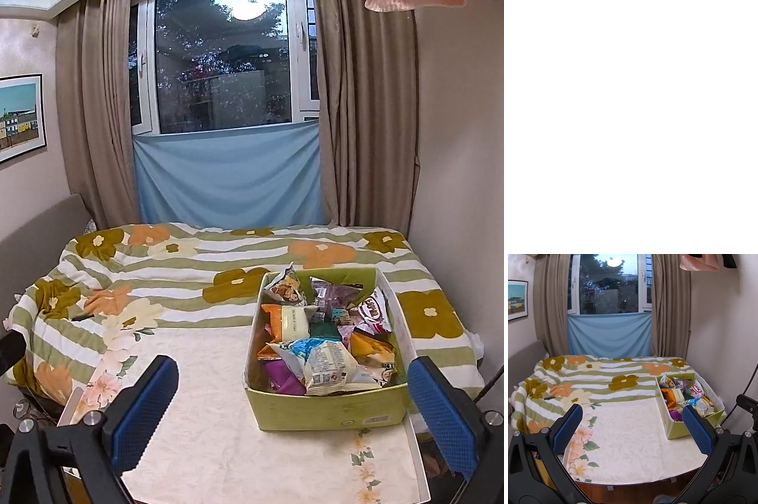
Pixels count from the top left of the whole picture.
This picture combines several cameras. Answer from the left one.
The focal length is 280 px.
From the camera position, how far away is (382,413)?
31.1 centimetres

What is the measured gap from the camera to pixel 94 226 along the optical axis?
5.492 ft

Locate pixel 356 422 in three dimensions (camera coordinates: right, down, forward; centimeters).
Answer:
(14.8, 25.0, 32.6)

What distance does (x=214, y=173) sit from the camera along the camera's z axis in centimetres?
169.4

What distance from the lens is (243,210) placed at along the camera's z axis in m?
1.781

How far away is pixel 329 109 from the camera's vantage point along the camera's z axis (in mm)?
1260

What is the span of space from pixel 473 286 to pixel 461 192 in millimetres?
398

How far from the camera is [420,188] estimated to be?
127.9 cm

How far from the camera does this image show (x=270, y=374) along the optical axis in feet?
1.345

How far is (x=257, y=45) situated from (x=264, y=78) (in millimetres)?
236

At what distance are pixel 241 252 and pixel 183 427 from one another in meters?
0.924

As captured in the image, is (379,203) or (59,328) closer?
(59,328)

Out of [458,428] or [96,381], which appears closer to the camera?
[458,428]

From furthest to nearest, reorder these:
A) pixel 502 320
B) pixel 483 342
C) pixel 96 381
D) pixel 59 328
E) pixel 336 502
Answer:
pixel 59 328, pixel 483 342, pixel 502 320, pixel 96 381, pixel 336 502

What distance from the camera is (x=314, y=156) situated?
1.586m

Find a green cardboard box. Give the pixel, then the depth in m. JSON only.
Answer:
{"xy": [329, 407], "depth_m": 0.307}

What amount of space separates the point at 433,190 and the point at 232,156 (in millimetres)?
1170

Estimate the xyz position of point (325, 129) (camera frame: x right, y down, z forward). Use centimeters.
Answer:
(36.6, -65.6, 131.6)

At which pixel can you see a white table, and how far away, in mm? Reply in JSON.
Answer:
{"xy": [210, 428], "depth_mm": 394}
